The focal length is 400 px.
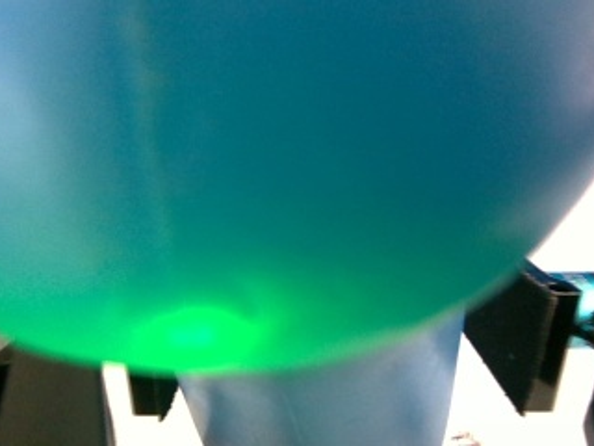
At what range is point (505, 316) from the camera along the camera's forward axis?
0.081 metres

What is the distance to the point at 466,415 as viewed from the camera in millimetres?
141

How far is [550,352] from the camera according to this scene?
7.4 centimetres

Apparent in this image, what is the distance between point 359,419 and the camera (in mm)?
68

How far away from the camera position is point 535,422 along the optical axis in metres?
0.138

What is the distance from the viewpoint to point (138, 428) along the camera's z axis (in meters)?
0.150

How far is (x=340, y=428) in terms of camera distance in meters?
0.069

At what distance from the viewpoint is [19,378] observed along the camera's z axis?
0.175ft

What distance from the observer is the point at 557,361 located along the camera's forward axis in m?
0.075
